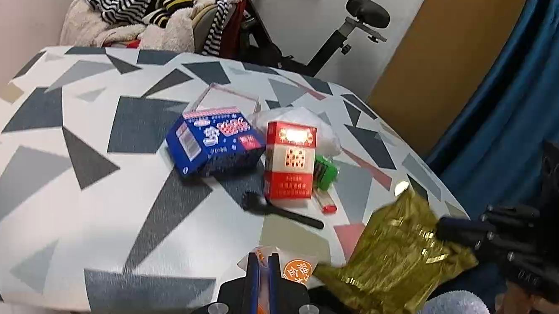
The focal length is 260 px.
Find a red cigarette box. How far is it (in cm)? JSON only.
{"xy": [289, 142], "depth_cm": 28.7}
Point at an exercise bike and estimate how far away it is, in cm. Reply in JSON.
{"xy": [257, 48], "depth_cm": 110.7}
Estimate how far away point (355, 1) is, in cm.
82.7
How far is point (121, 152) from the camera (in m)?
0.28
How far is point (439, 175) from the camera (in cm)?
71.9
